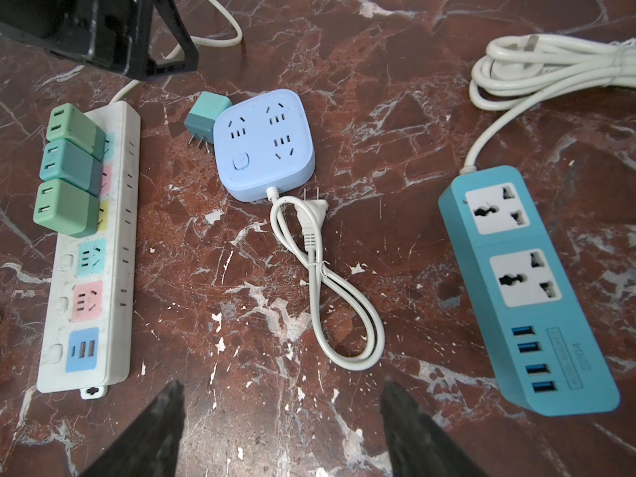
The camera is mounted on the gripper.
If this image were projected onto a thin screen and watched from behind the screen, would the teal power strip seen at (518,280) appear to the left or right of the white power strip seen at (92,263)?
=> left
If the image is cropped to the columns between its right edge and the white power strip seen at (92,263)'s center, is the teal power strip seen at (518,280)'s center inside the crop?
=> yes
